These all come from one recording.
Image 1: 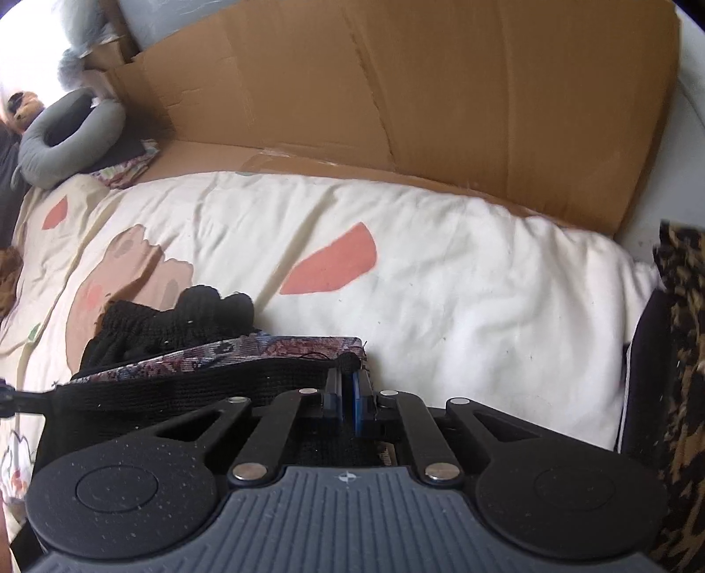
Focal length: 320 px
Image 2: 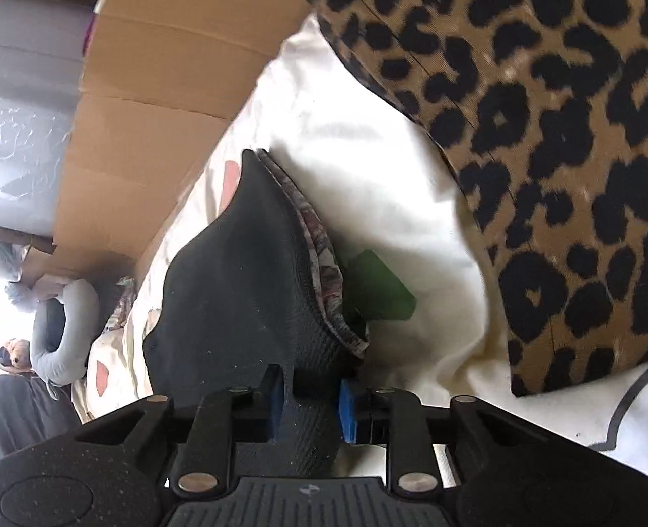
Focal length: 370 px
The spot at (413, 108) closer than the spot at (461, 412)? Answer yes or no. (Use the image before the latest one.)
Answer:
no
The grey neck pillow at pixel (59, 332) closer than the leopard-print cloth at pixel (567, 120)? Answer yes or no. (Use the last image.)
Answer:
no
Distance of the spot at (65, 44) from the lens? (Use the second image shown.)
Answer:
43 centimetres
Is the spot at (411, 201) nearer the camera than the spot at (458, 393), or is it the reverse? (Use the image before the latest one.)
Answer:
the spot at (458, 393)
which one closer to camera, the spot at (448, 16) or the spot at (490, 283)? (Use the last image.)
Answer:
the spot at (448, 16)
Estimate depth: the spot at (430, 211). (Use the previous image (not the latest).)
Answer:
25 centimetres
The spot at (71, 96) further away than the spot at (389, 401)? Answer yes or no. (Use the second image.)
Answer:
yes
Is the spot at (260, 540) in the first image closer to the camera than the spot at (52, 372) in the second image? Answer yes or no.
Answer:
yes
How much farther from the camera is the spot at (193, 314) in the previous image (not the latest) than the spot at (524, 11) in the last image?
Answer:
10 centimetres
